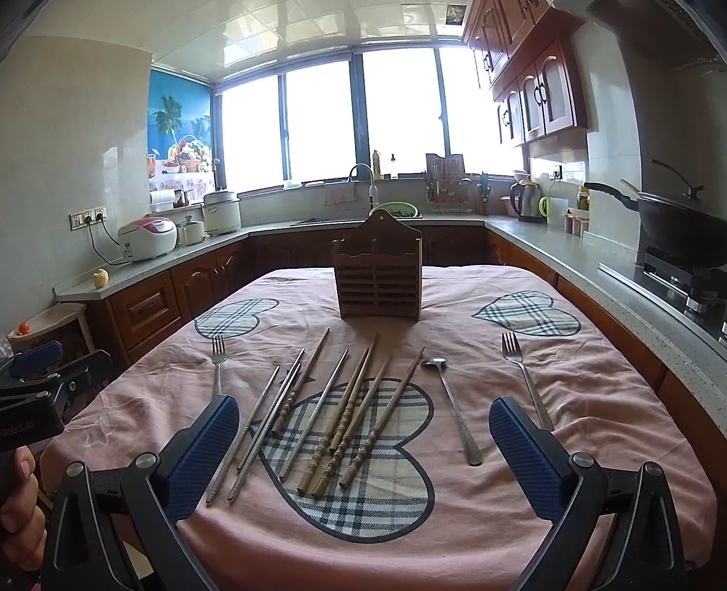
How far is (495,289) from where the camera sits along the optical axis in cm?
60.7

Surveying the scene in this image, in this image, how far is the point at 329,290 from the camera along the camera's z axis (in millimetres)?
704

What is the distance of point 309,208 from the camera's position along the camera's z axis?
8.050 ft

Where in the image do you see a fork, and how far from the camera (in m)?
(218, 363), 0.413 m

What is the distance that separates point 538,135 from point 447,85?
4.477 ft

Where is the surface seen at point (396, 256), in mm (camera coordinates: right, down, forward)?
(55, -66, 493)

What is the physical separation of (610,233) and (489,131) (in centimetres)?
189.2

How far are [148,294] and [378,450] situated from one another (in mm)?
1292

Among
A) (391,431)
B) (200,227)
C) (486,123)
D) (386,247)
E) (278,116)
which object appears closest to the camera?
(391,431)

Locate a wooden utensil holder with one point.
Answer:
(378, 276)

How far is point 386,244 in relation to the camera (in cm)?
52.4

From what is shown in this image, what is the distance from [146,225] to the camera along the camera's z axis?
124.7 cm

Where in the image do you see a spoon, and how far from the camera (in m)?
[454, 409], 0.285 m

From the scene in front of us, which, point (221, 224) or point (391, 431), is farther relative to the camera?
point (221, 224)

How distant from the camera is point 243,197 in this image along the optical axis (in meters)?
2.525

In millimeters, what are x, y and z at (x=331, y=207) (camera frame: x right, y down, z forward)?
(-270, -740, 2417)

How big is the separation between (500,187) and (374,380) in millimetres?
2213

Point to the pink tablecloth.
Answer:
(598, 399)

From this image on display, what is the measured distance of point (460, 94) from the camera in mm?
2156

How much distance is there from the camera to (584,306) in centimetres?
50.0

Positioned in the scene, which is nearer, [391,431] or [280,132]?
[391,431]

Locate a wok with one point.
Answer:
(681, 229)
